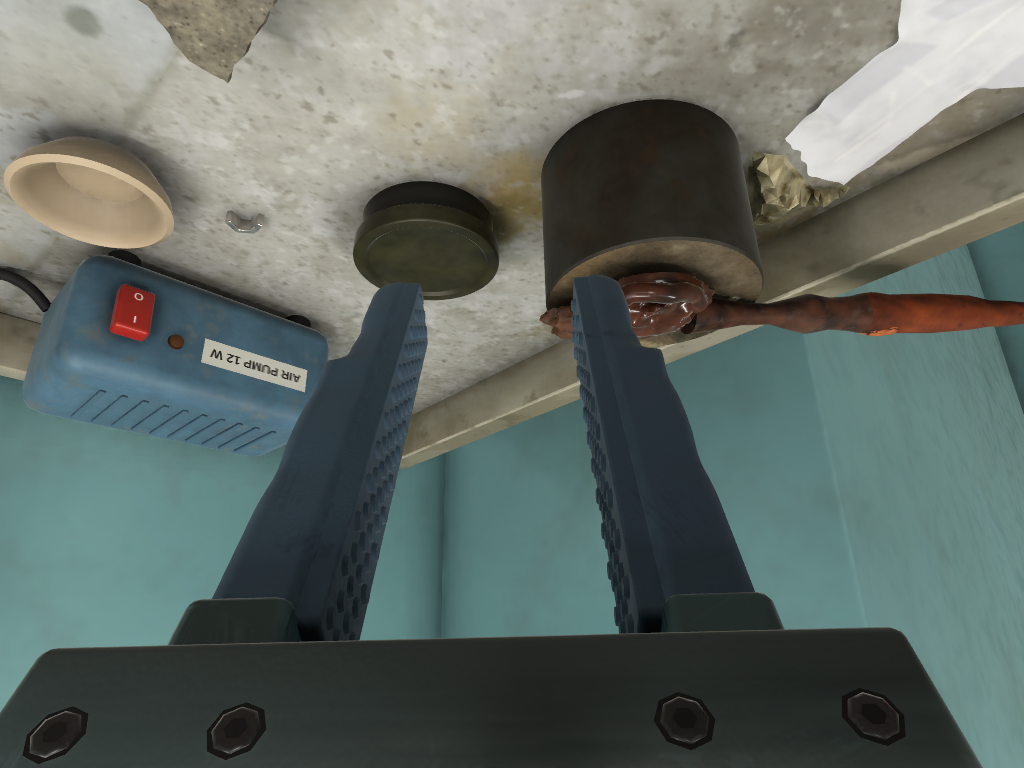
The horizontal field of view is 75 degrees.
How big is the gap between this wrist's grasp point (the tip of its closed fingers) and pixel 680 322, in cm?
11.2

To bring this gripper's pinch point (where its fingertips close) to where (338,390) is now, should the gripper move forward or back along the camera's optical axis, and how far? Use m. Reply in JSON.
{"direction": "back", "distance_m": 0.047}

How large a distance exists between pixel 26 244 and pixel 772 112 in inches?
14.26

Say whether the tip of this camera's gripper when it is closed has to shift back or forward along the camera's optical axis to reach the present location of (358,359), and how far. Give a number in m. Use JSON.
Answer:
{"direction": "back", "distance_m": 0.038}

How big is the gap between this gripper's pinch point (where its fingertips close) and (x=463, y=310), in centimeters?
24.9

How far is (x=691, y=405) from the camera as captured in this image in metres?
0.495

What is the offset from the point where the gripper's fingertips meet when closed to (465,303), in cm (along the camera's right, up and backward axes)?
(-2.5, 3.0, -23.9)

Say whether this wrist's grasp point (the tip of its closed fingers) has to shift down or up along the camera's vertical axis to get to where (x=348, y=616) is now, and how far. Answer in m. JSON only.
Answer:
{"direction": "down", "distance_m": 0.049}

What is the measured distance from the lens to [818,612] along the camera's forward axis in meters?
0.395

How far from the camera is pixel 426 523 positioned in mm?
646

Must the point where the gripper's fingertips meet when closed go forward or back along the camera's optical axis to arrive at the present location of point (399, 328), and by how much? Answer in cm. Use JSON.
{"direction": "back", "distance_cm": 2.5}

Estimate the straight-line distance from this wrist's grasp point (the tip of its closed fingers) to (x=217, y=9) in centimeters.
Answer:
11.9

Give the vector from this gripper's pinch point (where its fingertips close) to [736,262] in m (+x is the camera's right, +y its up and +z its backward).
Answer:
(0.087, 0.027, -0.083)

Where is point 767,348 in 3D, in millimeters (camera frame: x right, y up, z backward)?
(176, 24, -464)

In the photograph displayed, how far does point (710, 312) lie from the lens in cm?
26.4

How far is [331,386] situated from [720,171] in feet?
0.629

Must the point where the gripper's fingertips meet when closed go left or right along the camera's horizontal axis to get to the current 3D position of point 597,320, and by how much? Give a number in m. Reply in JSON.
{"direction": "right", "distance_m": 0.021}

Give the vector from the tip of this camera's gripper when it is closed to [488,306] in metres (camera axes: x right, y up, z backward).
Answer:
(-0.011, 0.029, -0.242)

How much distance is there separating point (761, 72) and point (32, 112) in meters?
0.282

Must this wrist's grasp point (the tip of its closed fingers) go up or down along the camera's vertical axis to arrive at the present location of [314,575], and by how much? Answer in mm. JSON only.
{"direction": "down", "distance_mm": 42}
